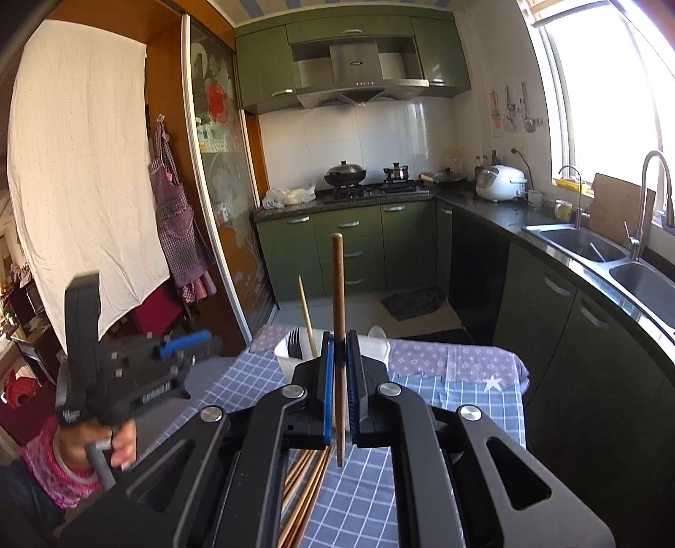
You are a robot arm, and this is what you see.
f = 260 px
The extra depth of the point at x=162, y=199 over the point at x=132, y=180 is 17.3 cm.
The extra depth of the point at x=500, y=263 over the point at x=188, y=355 is 75.0 cm.
The extra depth of the point at x=268, y=107 over the point at x=496, y=188 is 45.9 cm.
The extra depth of the point at x=243, y=214 over the loose chopsticks located at x=308, y=492 is 135.7 cm.
In the real scene, the loose chopsticks located at x=308, y=492 and the point at x=268, y=107 are separated by 223.1 cm, point to point.
The real-world distance between the point at x=162, y=199 and the point at x=132, y=180 is approximately 20.4 cm.
